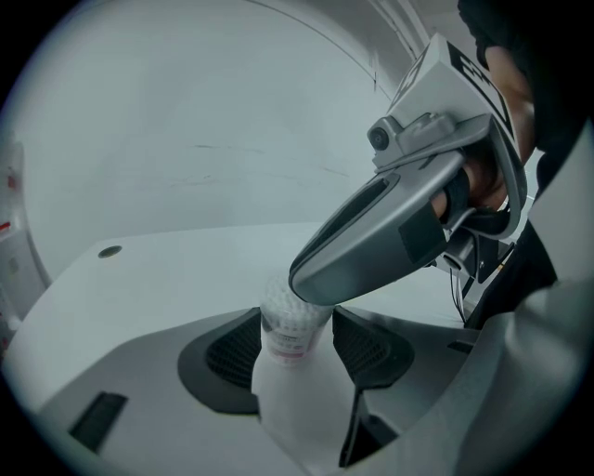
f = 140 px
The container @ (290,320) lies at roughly 0.08 metres from the camera.
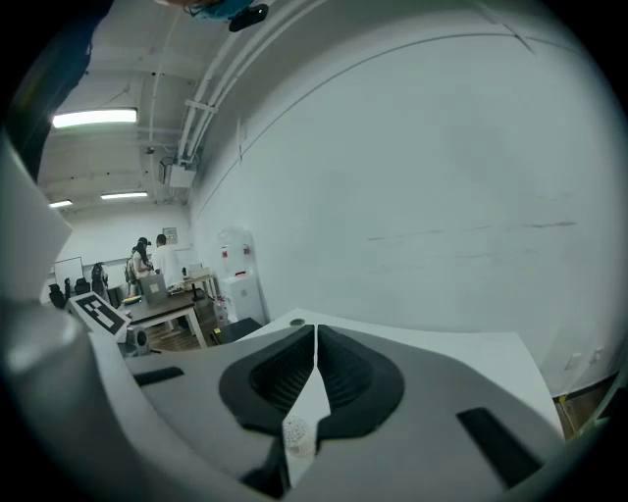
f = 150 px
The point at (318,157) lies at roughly 0.77 metres from the camera.
